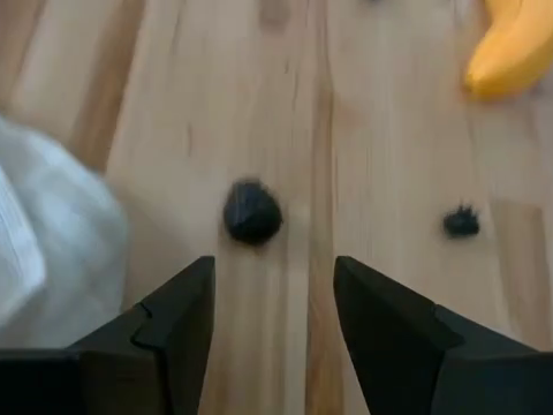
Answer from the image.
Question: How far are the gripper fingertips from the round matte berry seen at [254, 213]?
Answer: 3.8 centimetres

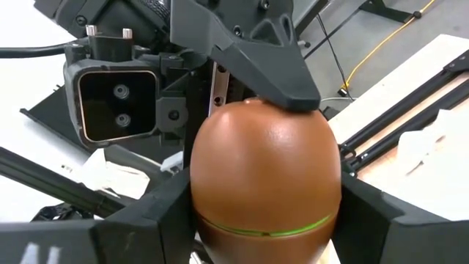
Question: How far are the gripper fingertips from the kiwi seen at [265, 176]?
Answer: 4.8 centimetres

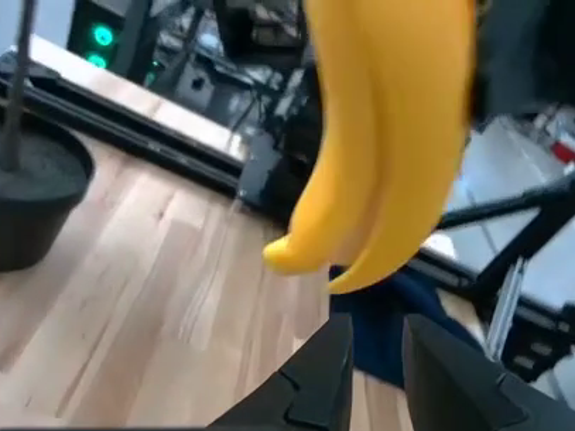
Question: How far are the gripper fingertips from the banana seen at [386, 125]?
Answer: 5.0 centimetres

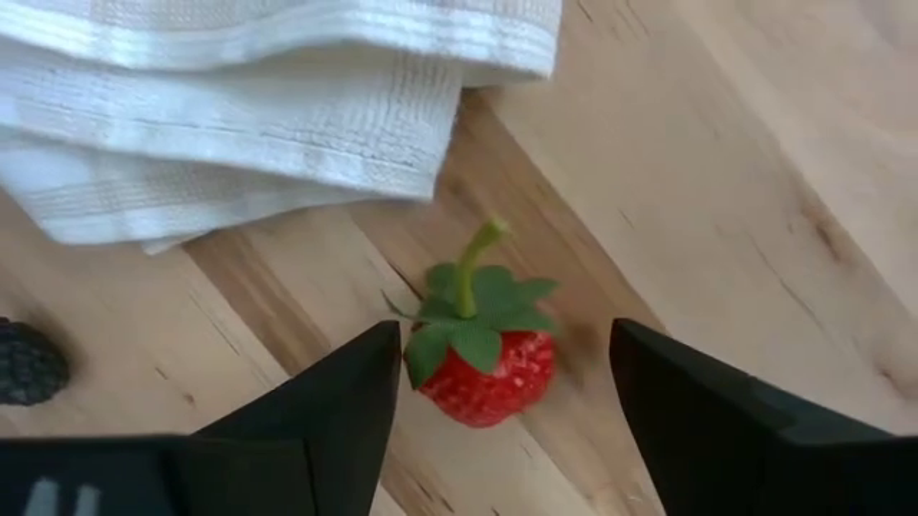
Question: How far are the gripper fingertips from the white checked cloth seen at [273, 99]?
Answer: 7.1 centimetres

